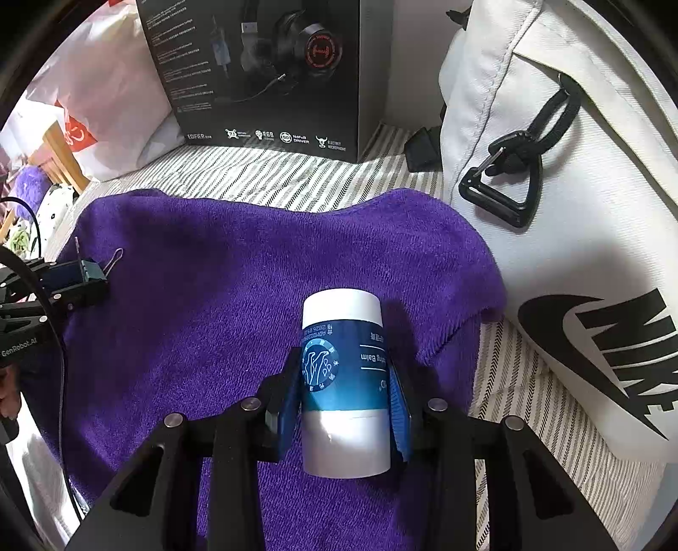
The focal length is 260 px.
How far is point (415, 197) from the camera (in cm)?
12.7
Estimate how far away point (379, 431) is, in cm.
8.2
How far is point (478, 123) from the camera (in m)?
0.083
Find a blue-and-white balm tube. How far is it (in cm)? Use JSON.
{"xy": [344, 382], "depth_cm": 8.8}
